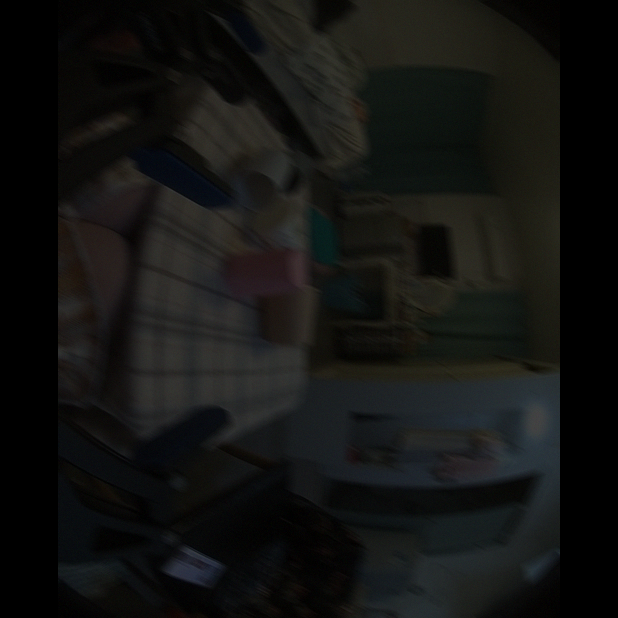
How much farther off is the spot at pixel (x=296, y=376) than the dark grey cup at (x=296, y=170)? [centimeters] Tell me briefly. 11.9 centimetres more distance.
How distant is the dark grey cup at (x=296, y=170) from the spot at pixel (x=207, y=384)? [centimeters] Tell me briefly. roughly 36.4 centimetres
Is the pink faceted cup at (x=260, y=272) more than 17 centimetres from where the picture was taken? Yes
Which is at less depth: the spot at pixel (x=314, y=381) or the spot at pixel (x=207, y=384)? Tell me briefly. Looks like the spot at pixel (x=207, y=384).
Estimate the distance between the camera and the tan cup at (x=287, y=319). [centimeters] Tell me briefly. Around 34.7 centimetres.
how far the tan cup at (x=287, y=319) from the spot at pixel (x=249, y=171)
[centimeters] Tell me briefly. Roughly 21.7 centimetres in a straight line.
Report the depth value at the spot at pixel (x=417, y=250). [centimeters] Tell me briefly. It's 269.3 centimetres away.
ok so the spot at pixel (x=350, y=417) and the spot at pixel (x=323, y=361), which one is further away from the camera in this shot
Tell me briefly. Looks like the spot at pixel (x=323, y=361).
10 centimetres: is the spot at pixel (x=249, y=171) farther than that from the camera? Yes
